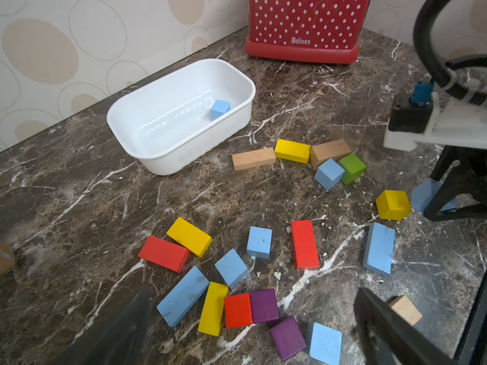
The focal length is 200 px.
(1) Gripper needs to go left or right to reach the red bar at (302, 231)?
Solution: Pretty sure it's right.
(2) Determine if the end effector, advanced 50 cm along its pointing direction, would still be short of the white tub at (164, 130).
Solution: No
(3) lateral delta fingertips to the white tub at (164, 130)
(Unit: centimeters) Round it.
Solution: Best guess: 18 cm to the left.
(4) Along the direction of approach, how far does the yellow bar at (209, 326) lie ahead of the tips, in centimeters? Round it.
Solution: Close to 8 cm.
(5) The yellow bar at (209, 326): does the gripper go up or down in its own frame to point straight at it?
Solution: You'd move down.
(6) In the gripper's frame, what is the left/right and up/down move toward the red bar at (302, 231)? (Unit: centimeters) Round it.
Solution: Move the gripper 7 cm to the right and 10 cm down.
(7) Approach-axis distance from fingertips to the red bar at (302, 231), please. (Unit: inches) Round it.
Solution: Around 6 in forward.
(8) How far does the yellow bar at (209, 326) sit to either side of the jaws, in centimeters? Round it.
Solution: About 5 cm to the left, I think.
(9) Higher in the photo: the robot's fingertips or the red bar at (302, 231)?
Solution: The red bar at (302, 231) is higher in the photo.
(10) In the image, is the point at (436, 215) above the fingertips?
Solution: Yes.
